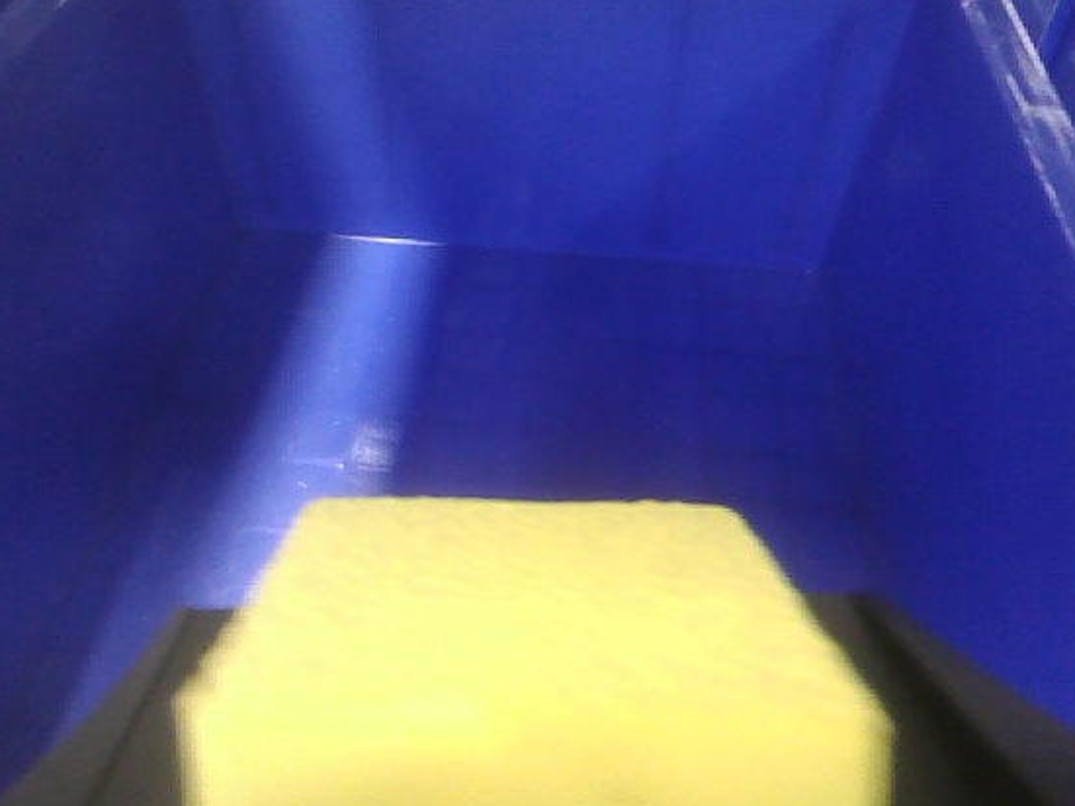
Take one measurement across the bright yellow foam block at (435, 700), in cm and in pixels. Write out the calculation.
True span ≈ 5.0 cm
Endpoints: (180, 700), (872, 700)
Apparent span = 872 − 180 = 692 px
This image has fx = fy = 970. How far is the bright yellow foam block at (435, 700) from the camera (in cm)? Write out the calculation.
Distance = focal length × true span / apparent span = 970 × 5.0 / 692 = 7.0 cm
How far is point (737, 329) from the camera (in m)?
0.477
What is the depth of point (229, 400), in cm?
43.7
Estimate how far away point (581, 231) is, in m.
0.498
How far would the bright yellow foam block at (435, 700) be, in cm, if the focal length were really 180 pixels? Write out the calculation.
Distance = focal length × true span / apparent span = 180 × 5.0 / 692 = 1.3 cm
